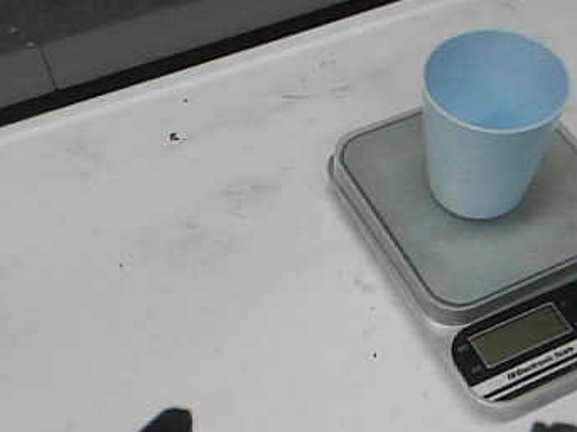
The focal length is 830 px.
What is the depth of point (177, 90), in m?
0.583
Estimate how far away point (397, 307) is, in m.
0.479
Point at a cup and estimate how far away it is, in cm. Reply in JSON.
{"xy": [498, 88], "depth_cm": 46.0}
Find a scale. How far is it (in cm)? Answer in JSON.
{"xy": [539, 299], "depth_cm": 45.8}
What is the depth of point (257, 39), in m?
0.622
